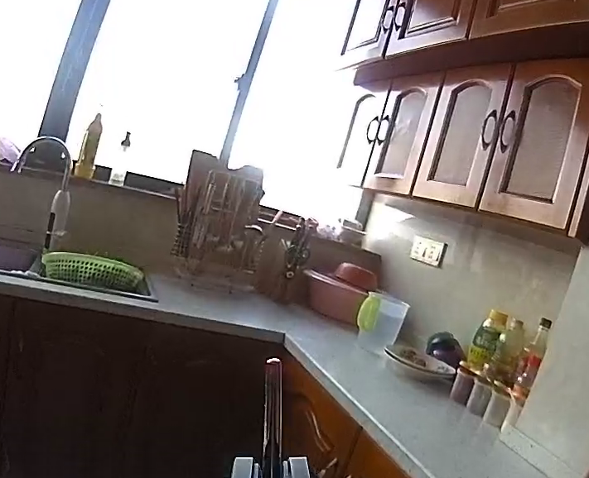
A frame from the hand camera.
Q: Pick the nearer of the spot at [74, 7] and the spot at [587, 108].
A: spot at [587, 108]
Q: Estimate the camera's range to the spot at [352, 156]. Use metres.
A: 1.86
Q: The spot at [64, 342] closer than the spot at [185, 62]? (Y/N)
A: Y
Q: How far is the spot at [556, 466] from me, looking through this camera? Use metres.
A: 0.82
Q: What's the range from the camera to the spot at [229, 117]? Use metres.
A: 1.96
